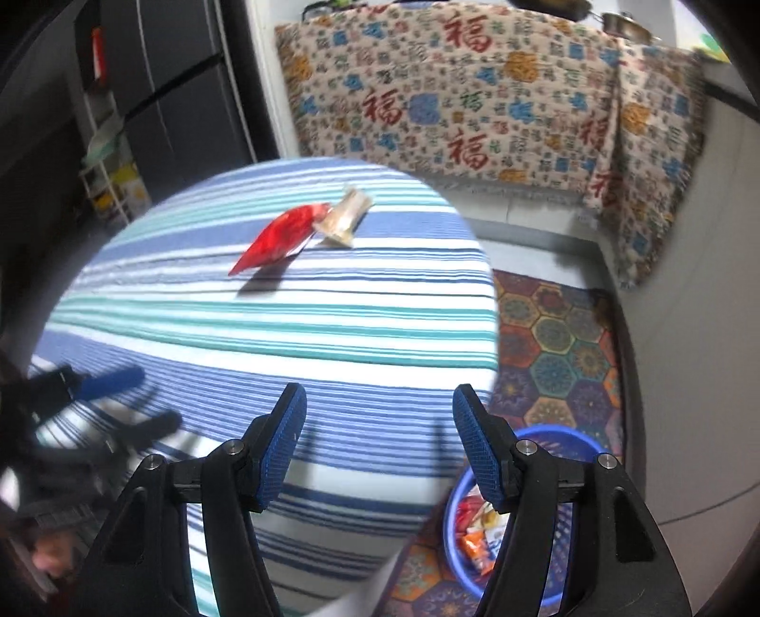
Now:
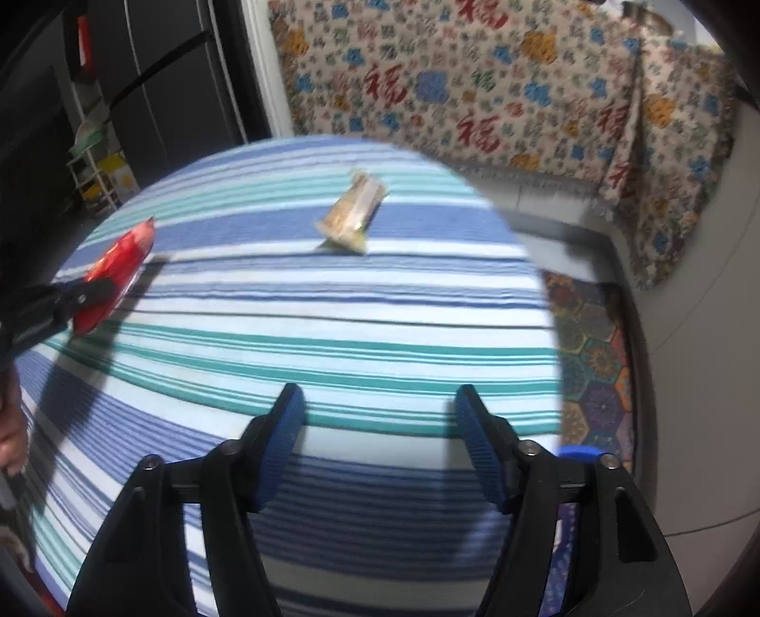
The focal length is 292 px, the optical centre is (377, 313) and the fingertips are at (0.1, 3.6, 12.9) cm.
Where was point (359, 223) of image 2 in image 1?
[348, 226]
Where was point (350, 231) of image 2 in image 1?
[341, 231]
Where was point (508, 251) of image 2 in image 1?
[465, 244]
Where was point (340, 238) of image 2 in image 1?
[333, 236]
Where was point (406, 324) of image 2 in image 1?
[380, 294]
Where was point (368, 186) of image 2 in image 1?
[356, 198]
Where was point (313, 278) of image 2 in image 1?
[311, 265]
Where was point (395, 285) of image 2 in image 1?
[373, 268]
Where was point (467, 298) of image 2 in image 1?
[426, 276]
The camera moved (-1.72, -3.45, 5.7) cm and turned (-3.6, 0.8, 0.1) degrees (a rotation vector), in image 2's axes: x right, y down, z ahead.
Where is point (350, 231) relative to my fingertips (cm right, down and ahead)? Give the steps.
Same point in image 1: (341, 231)
Lens distortion: too large to triangulate
Depth ≈ 19.3 cm
Right of the camera = (x - centre x) × depth / focal length = (350 - 377) × 19.3 / 292 = -1.8 cm
Down from the camera = (y - centre y) × depth / focal length = (231 - 313) × 19.3 / 292 = -5.4 cm
From the fingertips = (right, down, depth) - fingertips = (-1.8, -5.4, 19.3) - (0.1, 3.6, 12.9) = (-1.9, -9.0, 6.4) cm
Between the fingers? no
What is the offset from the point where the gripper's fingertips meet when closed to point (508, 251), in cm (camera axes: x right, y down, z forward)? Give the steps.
Same point in image 1: (465, 244)
Lens distortion: too large to triangulate
Depth ≈ 19.3 cm
Right of the camera ≈ 9.6 cm
Down from the camera ≈ -4.5 cm
From the fingertips = (right, down, depth) - fingertips = (9.6, -4.5, 19.3) - (0.1, 3.6, 12.9) = (9.5, -8.1, 6.4) cm
Between the fingers? no
